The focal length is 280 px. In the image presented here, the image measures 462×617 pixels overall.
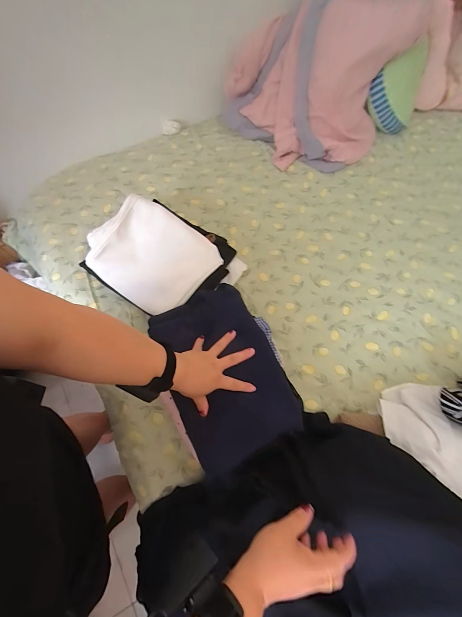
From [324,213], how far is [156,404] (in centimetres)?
65.4

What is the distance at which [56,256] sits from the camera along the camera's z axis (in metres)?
0.739

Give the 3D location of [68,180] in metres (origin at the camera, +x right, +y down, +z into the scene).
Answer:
(-0.479, -0.378, 0.821)

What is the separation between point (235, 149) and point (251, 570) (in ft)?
3.253

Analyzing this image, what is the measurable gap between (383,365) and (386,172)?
589mm

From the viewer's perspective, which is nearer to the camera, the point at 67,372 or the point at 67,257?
the point at 67,372

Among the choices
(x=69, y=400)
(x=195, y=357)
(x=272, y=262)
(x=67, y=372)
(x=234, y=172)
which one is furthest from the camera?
(x=69, y=400)

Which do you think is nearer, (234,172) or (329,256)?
(329,256)

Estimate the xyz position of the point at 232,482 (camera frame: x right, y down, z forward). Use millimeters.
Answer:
(3, 297, 477)

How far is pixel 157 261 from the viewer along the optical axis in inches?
24.40

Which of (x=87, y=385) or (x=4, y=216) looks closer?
(x=4, y=216)

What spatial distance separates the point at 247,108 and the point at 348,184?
1.271ft

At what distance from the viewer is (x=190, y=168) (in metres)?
0.832

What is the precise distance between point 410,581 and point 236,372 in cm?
35.4

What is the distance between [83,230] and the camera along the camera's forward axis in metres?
0.766

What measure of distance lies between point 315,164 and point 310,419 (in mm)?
716

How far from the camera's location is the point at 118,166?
86.5cm

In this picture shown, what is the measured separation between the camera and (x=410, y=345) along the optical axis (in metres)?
0.640

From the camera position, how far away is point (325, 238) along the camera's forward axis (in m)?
0.742

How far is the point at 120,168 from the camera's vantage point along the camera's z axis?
861 mm

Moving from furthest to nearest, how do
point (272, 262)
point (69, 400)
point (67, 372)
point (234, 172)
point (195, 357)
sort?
point (69, 400), point (234, 172), point (272, 262), point (195, 357), point (67, 372)

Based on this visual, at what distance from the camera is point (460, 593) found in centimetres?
31.9

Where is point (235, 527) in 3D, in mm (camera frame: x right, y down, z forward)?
(7, 349, 443)
